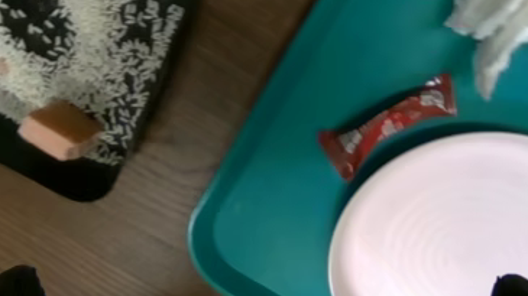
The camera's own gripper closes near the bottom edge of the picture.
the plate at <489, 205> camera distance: 30.0cm.
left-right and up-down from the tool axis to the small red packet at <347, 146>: 5.0cm right, 6.6cm down.
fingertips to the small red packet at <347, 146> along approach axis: 18.3cm.
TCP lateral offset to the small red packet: 5.0cm right.
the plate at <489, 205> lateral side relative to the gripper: Right.
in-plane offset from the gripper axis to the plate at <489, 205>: 14.3cm right, 10.5cm down.
